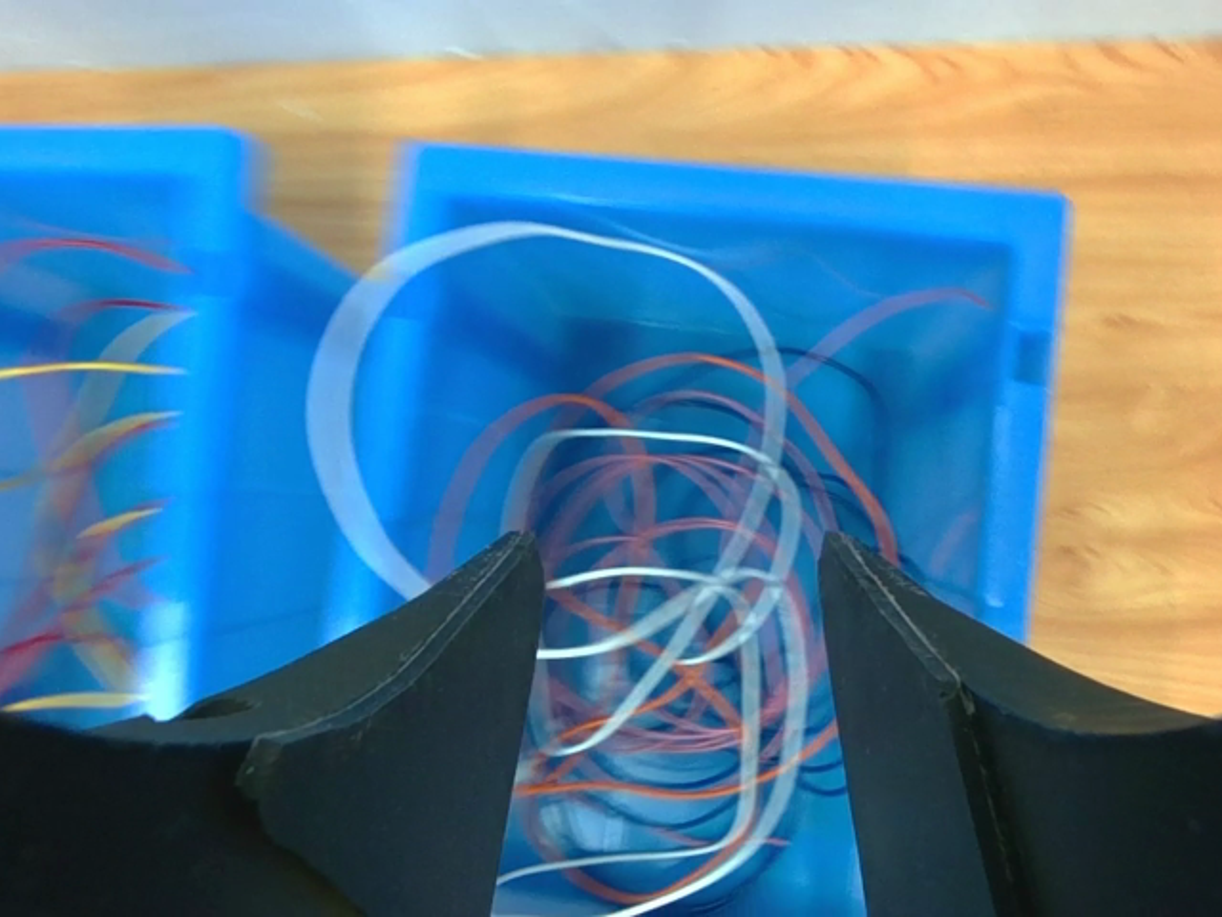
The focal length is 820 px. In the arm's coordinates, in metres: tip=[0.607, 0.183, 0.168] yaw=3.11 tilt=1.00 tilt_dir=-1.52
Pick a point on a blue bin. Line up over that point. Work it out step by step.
Blue bin: pixel (56, 230)
Spot straight below the gripper: (726, 550)
Gap right in the image ≈ -0.198 m
Gap up in the image ≈ 0.096 m
Image right, in the arm's axes = (cos(yaw), sin(yaw)) = (cos(3.11), sin(3.11)) = (-1.000, 0.032)
Image up, in the arm's axes = (-sin(yaw), cos(yaw)) = (-0.032, -1.000)
Move = gap right × image right + gap up × image up = -0.198 × (-1.000, 0.032) + 0.096 × (-0.032, -1.000) = (0.195, -0.102) m
New position = tip + move = (0.607, 0.183) + (0.195, -0.102) = (0.802, 0.081) m
Length of the move = √(0.195² + (-0.102)²) = 0.220 m
Lined up already (within 0.02 m)? 0.220 ≥ 0.02, so no
